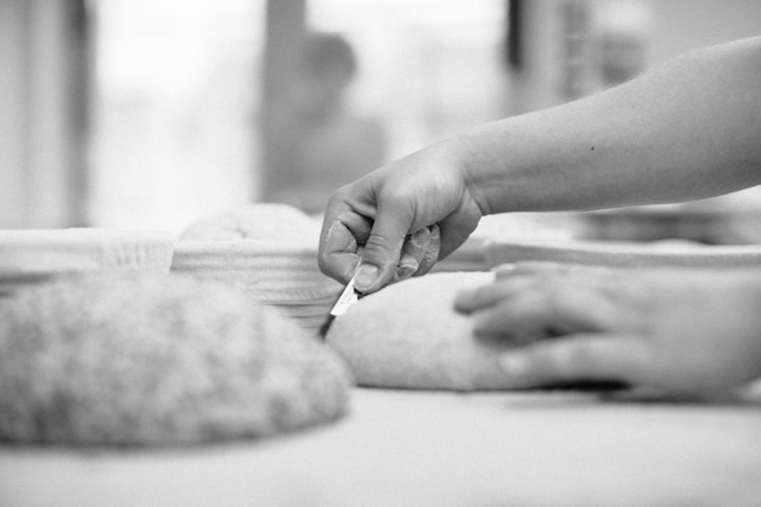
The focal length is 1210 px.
the blurred person at (322, 129) range from camera: 401.3 cm
closer one (point (665, 20), point (72, 244)): point (72, 244)
distance from camera to the bread dough loaf at (418, 338): 86.0 cm
range to point (343, 214): 107.3 cm
point (587, 308) range from camera: 78.8 cm
